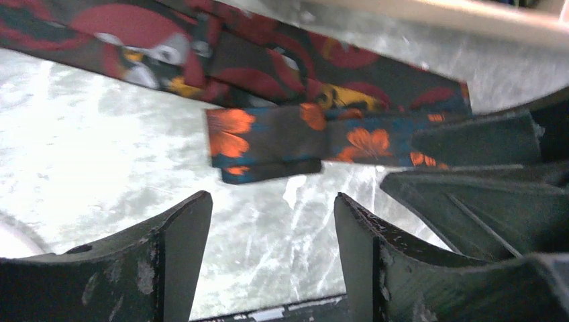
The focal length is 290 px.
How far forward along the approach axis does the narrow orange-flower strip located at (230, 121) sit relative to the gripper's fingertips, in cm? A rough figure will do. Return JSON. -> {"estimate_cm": 6}
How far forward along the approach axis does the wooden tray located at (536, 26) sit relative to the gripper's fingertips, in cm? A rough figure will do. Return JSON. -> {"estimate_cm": 13}
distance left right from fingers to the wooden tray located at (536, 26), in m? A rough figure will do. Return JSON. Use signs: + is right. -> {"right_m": 0.19}
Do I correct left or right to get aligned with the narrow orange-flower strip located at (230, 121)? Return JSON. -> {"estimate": "left"}
